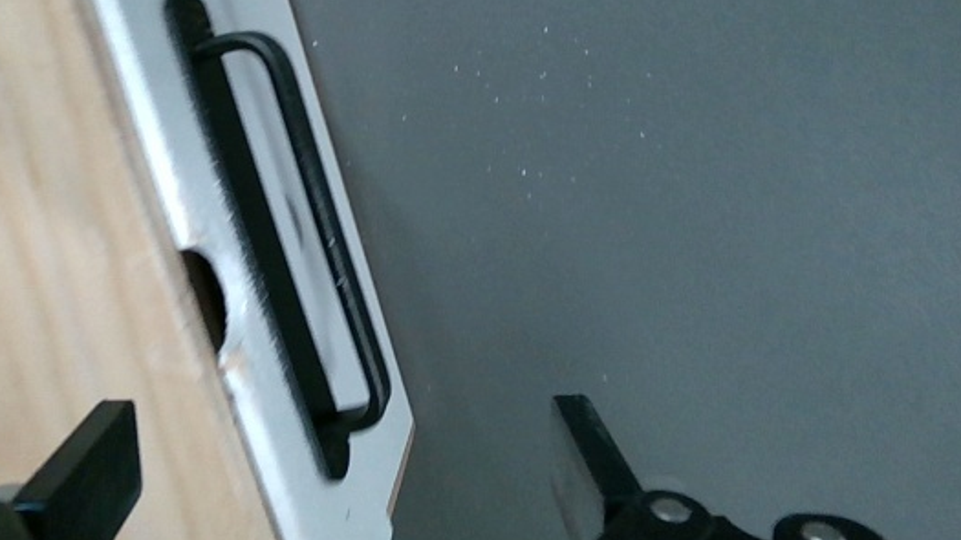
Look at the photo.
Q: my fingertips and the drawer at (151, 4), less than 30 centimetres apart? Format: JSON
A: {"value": true}
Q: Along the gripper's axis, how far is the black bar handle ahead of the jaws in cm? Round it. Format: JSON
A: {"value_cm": 11}
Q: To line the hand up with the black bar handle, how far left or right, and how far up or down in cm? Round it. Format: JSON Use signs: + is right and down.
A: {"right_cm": -2, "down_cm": -4}
